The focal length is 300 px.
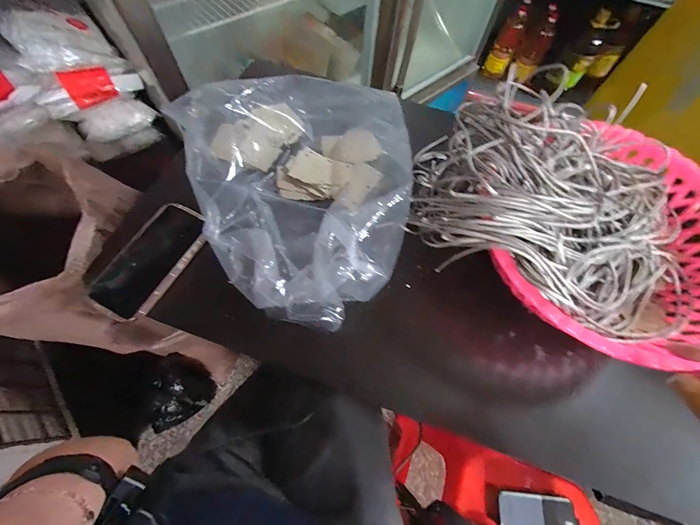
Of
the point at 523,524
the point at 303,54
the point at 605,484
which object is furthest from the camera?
the point at 303,54

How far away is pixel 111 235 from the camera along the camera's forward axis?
44.5 cm

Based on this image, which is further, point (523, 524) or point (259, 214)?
point (523, 524)

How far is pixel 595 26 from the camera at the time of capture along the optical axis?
1.272 metres

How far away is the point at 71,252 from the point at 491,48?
6.292ft

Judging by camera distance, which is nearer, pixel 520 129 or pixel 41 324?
pixel 520 129

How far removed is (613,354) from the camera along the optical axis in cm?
27.8

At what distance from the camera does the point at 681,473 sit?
0.327m

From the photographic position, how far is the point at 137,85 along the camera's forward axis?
0.674 m

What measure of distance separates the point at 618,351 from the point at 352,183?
0.356 metres

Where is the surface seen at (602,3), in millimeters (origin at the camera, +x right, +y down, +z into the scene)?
(1044, -1068, 1225)

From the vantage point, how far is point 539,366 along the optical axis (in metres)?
0.371

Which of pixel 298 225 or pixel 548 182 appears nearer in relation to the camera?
pixel 548 182

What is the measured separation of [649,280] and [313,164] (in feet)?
1.445

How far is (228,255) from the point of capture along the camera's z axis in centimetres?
37.1

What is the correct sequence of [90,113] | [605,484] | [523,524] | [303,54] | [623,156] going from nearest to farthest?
[605,484], [623,156], [523,524], [90,113], [303,54]

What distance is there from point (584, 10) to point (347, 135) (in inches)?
59.94

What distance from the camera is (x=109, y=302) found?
0.408 metres

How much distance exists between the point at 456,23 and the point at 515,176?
1.164 meters

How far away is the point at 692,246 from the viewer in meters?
0.375

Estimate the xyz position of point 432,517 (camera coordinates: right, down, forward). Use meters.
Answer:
(0.155, 0.477, 0.554)

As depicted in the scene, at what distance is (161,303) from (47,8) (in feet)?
2.266

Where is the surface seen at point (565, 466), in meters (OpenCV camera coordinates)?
(0.284, 0.270, 0.391)
